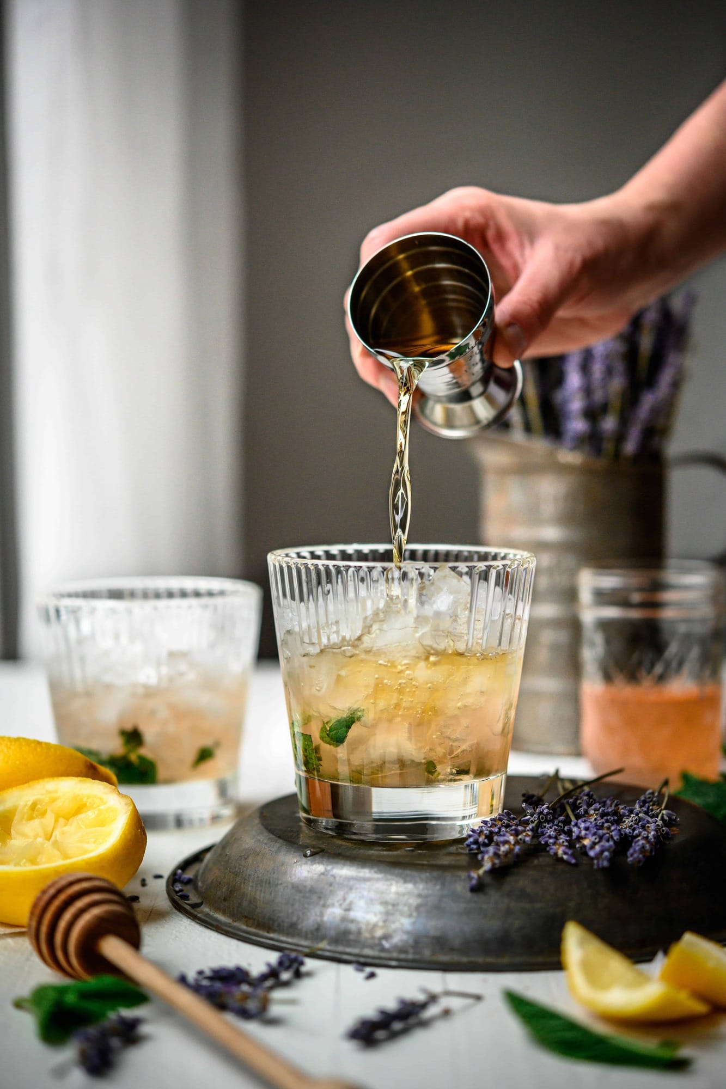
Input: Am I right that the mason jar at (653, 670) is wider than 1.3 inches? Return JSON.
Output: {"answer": true}
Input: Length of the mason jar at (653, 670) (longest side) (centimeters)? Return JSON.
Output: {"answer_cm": 9.6}
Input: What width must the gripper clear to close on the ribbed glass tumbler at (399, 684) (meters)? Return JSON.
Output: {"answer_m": 0.093}
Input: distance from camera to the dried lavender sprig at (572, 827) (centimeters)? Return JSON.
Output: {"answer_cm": 50.6}
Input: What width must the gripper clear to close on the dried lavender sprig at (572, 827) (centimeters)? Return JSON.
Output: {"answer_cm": 2.8}
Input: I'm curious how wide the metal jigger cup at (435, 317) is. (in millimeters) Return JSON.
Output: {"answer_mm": 48}
